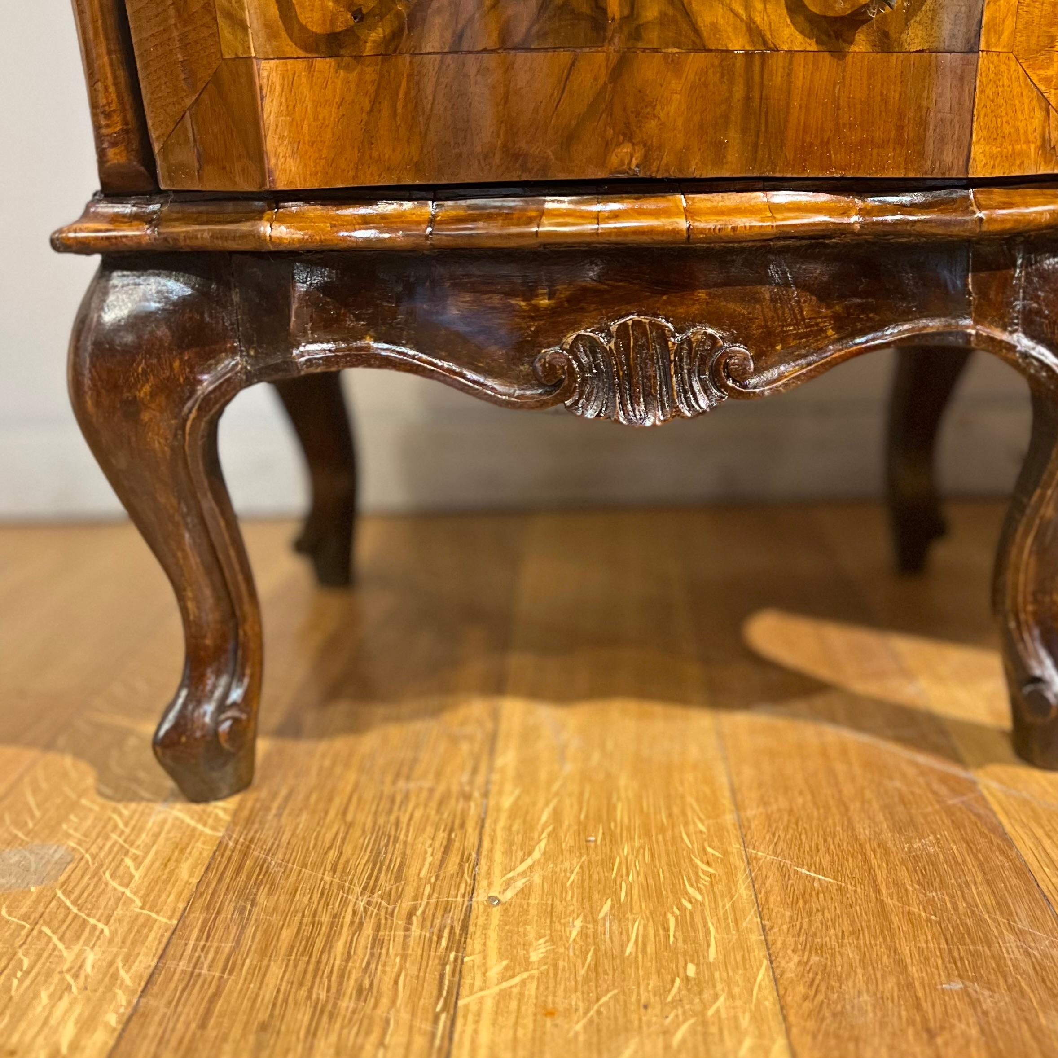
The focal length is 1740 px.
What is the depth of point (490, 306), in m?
0.62
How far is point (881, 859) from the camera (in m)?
0.60
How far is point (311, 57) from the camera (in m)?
0.59
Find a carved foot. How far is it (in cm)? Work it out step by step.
Location: (180, 492)
Endpoints: (142, 258), (229, 796)
Span in the image = √((229 − 142)² + (796 − 258)²) = 545 px
True span ≈ 19.6 cm
Distance from the camera = focal length × true span / span in the image = 1740 × 19.6 / 545 = 62.6 cm
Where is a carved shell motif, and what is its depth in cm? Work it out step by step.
Location: (645, 370)
Endpoints: (538, 374), (752, 369)
Span in the image = √((752 − 538)² + (374 − 369)²) = 214 px
True span ≈ 7.6 cm
Distance from the camera = focal length × true span / span in the image = 1740 × 7.6 / 214 = 61.8 cm
